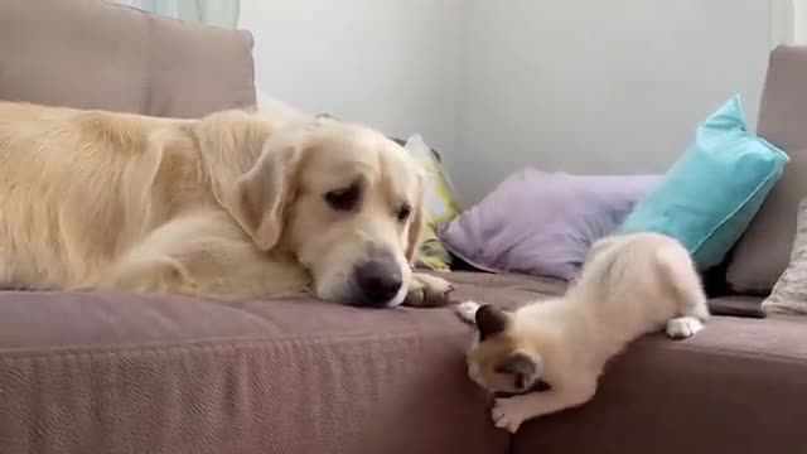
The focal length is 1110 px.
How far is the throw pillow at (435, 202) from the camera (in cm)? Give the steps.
Opposite edges: (420, 134), (433, 271)
Actual size: about 37.5 cm
Size in pixels = sqrt((433 - 420)^2 + (271 - 134)^2) = 138 px
Depth = focal length * actual size / size in pixels = 1110 * 37.5 / 138 = 301.6 cm
